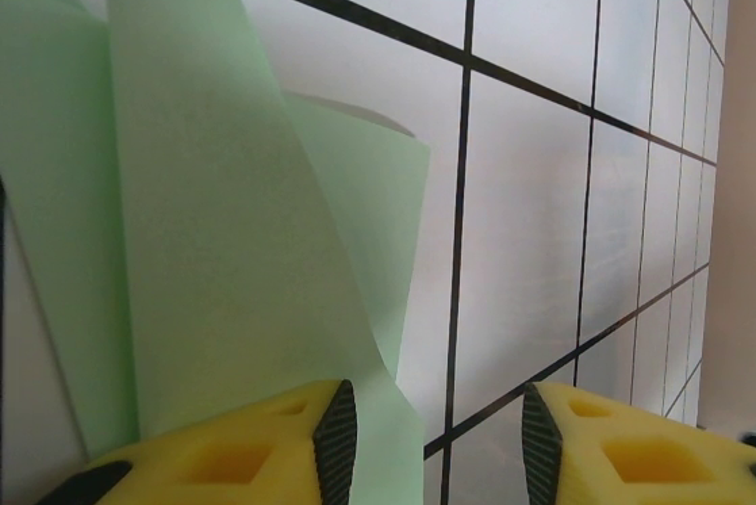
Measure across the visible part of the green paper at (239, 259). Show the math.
Real span ~ 3.5 cm
Edge pixels: (129, 306), (333, 220)
Span in the image = sqrt((333 - 129)**2 + (306 - 220)**2) = 221 px
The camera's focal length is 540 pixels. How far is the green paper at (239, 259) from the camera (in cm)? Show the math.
Distance = focal length * real span / span in the image = 540 * 3.5 / 221 = 8.6 cm
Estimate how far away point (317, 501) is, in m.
0.073
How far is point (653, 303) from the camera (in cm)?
34.4
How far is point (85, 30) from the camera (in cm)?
6.5
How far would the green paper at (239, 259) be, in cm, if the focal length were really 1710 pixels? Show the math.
Distance = focal length * real span / span in the image = 1710 * 3.5 / 221 = 27.1 cm
